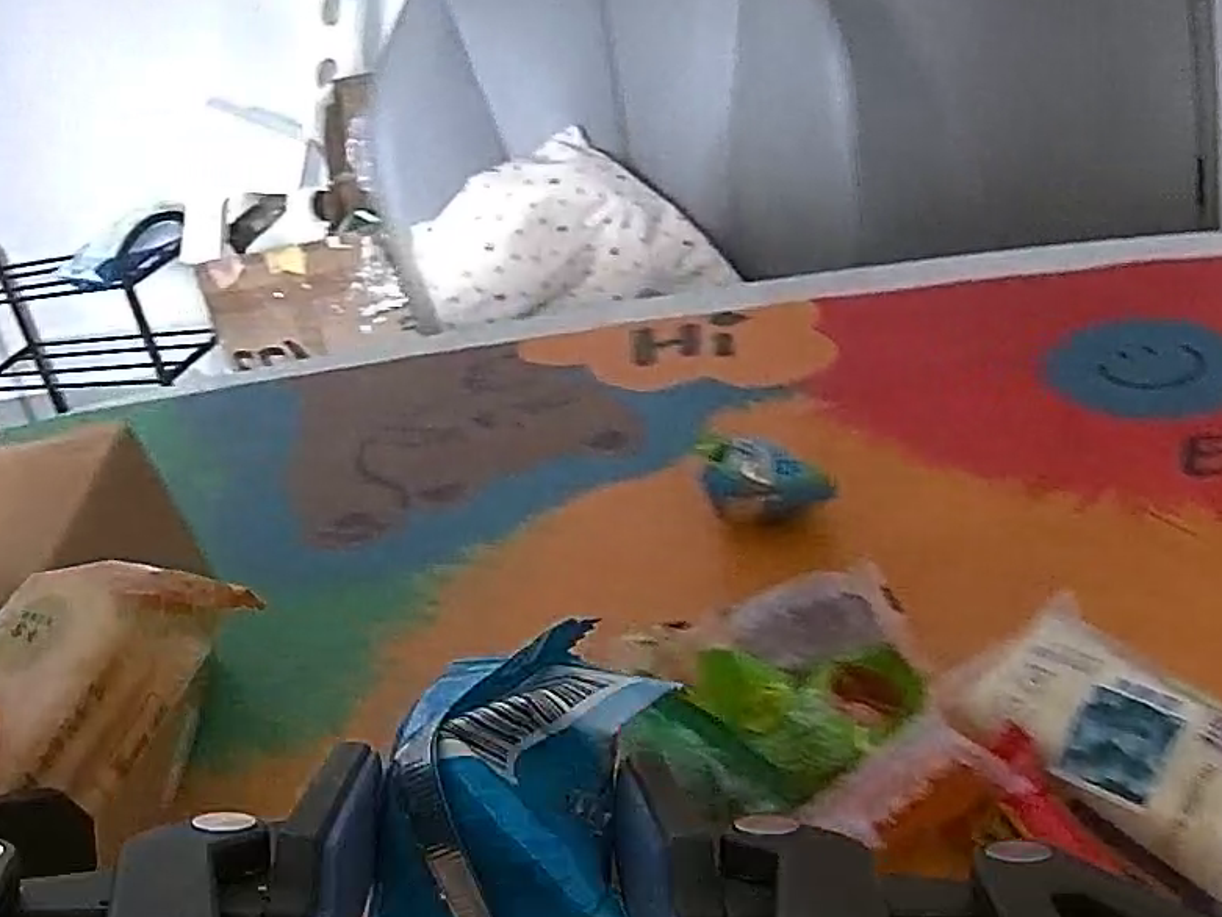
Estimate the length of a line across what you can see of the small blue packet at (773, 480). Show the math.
Actual span: about 4.6 cm
Endpoints: (701, 476), (832, 485)
Apparent span = sqrt((832 - 701)^2 + (485 - 476)^2) = 131 px
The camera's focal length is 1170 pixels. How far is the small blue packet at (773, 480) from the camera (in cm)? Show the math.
Distance = focal length * actual span / apparent span = 1170 * 4.6 / 131 = 41.1 cm
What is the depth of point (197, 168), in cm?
219.6
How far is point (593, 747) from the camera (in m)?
0.136
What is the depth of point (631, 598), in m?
0.402
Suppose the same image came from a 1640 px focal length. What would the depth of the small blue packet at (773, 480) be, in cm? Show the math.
Distance = focal length * actual span / apparent span = 1640 * 4.6 / 131 = 57.6 cm
